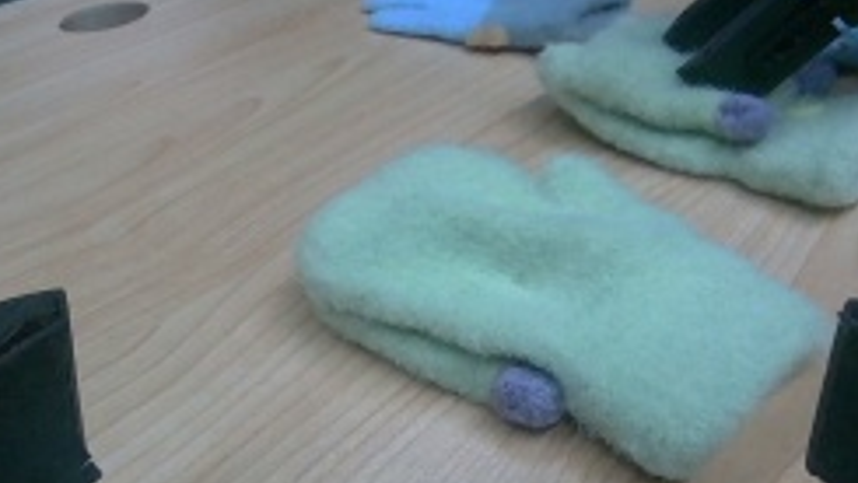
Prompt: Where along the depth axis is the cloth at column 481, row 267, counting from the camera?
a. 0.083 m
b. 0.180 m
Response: b

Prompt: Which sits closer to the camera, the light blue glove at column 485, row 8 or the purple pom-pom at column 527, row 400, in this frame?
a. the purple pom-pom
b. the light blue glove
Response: a

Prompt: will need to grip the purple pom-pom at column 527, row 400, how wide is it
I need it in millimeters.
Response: 15 mm

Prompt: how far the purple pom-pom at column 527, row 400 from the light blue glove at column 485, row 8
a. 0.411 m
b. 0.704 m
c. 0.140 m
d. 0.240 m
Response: d

